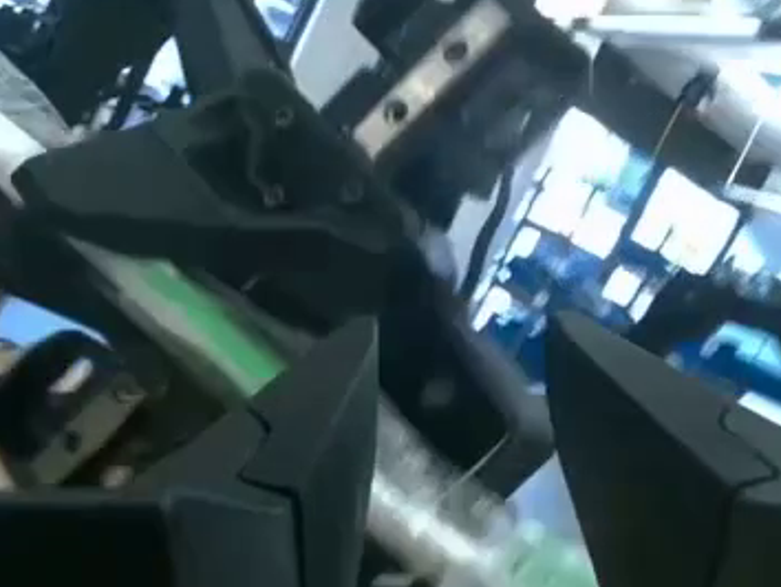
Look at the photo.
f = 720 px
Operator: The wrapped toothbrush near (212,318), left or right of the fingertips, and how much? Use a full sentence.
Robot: The arm's lateral step to align the jaws with the wrapped toothbrush near (212,318) is 4.8 cm to the left.
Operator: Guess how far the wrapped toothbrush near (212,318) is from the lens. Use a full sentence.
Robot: From where the picture was taken, the wrapped toothbrush near (212,318) is about 14.1 cm away.
